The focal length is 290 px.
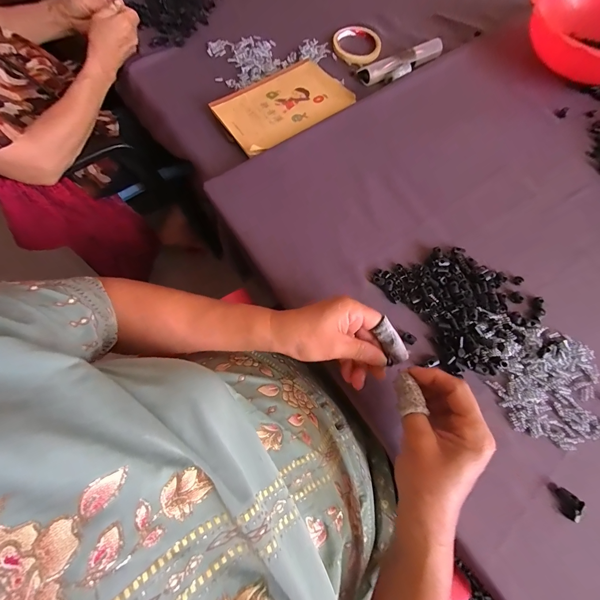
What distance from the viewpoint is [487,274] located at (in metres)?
0.38

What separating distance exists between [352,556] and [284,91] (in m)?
0.66

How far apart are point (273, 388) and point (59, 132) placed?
1.708ft

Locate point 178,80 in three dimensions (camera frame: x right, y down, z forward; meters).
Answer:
(-0.231, -0.417, 0.557)

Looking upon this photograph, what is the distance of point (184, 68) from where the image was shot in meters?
0.56

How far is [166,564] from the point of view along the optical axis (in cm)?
16.5

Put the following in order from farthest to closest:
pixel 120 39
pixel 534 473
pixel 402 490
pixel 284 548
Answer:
pixel 120 39, pixel 534 473, pixel 402 490, pixel 284 548

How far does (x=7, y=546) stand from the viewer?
5.06 inches

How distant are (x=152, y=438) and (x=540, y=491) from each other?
0.38 meters

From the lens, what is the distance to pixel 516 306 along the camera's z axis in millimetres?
364

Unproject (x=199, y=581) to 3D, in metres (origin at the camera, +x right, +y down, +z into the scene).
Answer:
(-0.058, 0.163, 0.170)

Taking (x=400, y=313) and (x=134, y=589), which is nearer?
(x=134, y=589)

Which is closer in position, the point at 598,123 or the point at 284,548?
the point at 284,548

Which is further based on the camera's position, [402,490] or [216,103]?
[216,103]

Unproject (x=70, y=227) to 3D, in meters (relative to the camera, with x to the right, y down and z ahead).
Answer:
(-0.437, -0.138, 0.558)

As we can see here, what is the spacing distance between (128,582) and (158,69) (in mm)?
737

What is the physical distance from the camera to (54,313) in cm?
23.8

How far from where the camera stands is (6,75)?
1.630ft

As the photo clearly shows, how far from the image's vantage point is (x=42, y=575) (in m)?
0.13

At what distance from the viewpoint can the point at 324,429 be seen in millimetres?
314

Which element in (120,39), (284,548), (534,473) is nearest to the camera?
(284,548)

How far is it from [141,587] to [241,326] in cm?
19.2
